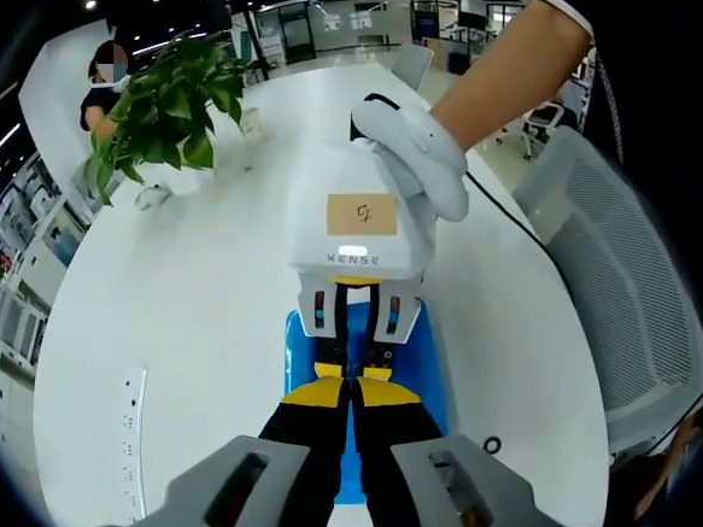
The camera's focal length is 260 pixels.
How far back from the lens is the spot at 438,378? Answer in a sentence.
The camera is 7 inches from the spot at 438,378.

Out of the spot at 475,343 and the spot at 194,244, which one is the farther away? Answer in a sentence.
The spot at 194,244, it's more distant.

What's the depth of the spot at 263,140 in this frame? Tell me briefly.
Roughly 23 inches.

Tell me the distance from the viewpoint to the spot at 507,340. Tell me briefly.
9 inches or so.

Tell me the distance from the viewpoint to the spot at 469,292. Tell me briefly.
Roughly 11 inches from the viewpoint.

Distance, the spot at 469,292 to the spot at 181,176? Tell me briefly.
About 23 inches, straight-line.

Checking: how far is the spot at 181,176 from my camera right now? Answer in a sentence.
It's 17 inches away.

